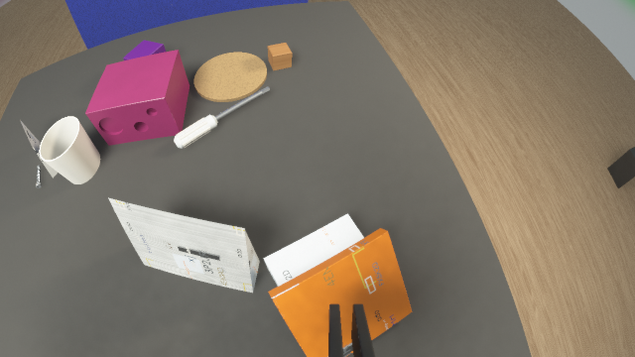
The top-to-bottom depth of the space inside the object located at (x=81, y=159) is 5 centimeters.
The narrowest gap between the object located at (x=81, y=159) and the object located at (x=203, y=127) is 9 centimeters.
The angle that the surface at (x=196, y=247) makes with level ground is 71 deg.
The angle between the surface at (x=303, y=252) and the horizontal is 0 deg.
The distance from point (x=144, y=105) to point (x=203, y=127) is 6 centimeters.
